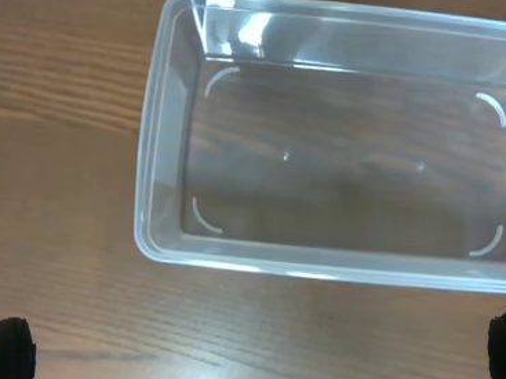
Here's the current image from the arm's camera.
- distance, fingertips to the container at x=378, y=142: 32.5 centimeters
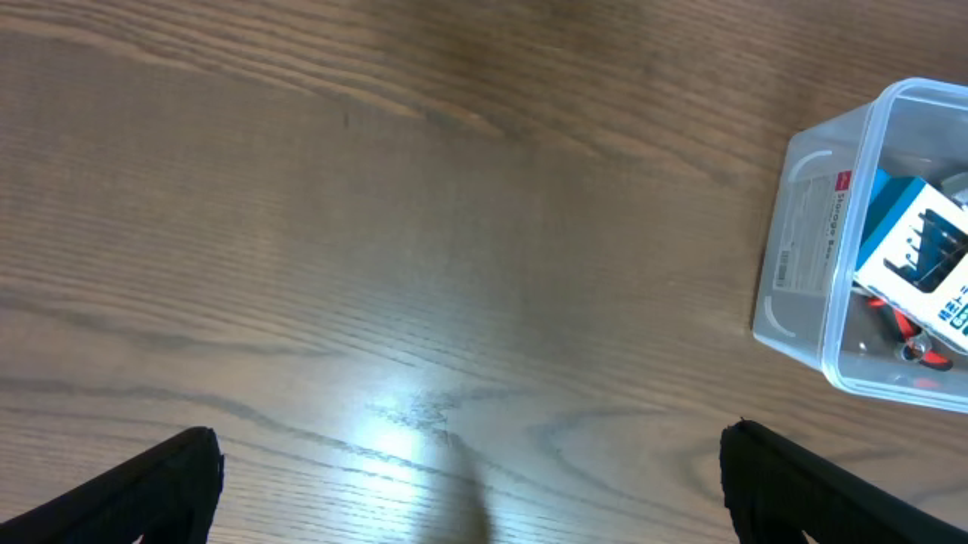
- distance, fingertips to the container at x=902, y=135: 41.7 centimeters
